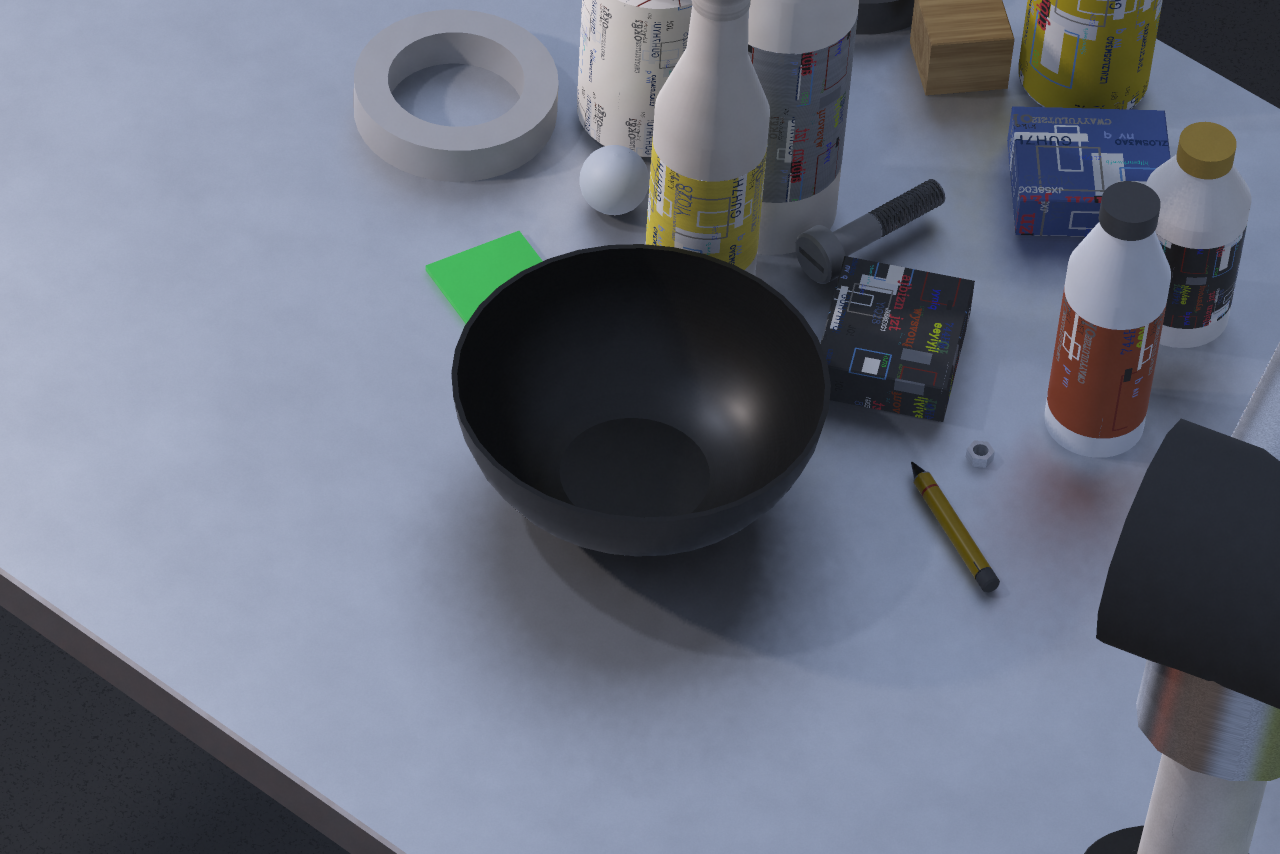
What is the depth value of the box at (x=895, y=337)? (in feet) ~9 feet
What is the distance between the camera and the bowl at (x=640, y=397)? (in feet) ~9 feet
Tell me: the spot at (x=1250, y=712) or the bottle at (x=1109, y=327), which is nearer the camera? The spot at (x=1250, y=712)
